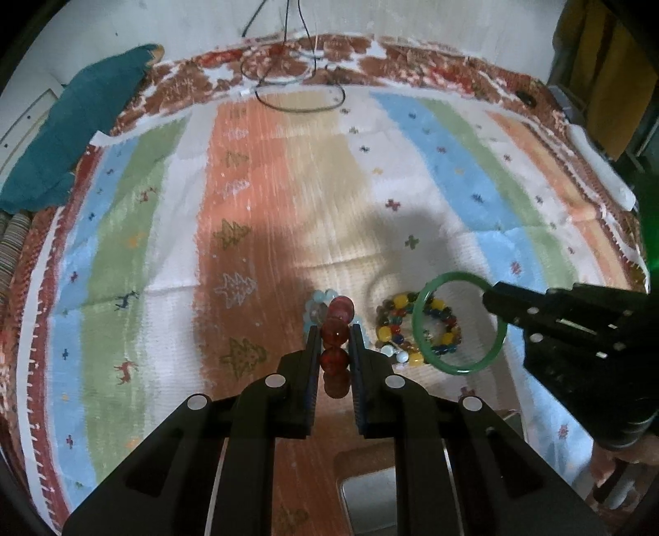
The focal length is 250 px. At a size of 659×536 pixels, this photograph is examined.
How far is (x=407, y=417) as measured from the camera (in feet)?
0.194

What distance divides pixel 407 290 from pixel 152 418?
0.920 feet

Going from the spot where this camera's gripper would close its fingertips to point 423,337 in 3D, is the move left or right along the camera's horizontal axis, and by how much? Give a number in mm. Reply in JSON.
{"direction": "right", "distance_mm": 58}

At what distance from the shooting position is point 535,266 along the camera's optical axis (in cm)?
27.1

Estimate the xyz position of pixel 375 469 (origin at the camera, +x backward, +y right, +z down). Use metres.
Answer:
(-0.116, 0.025, 0.117)

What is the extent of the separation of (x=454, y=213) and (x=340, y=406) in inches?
10.29

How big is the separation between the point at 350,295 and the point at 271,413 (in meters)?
0.177

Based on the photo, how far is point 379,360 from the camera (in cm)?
9.1

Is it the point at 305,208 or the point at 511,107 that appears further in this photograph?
the point at 511,107

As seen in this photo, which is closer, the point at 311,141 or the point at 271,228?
the point at 271,228

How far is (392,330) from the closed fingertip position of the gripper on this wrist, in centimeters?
11.0

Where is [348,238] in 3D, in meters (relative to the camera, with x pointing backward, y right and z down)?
(-0.267, 0.015, -0.036)

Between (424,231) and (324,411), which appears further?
(424,231)

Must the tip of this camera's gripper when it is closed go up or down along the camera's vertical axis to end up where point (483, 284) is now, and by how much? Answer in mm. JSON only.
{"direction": "up", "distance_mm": 25}

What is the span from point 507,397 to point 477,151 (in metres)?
0.415

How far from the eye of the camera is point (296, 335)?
21.5 cm

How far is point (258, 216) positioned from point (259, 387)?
231 millimetres

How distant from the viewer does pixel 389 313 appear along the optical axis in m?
0.233

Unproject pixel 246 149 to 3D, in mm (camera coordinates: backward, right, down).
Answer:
(-325, -128, -180)

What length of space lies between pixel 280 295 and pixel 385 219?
0.144 meters

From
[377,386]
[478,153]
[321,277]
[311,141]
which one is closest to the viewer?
[377,386]

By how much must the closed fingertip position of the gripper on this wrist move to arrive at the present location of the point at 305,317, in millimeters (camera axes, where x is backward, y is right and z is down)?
(-94, -25, 6)

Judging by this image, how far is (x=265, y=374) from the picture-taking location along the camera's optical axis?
0.195 meters

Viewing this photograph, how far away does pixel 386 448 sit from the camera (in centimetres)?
17.2

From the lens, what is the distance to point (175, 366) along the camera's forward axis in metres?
0.186

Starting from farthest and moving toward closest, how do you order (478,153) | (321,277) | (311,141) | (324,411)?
(478,153) > (311,141) > (321,277) > (324,411)

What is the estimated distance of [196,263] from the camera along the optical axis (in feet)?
0.774
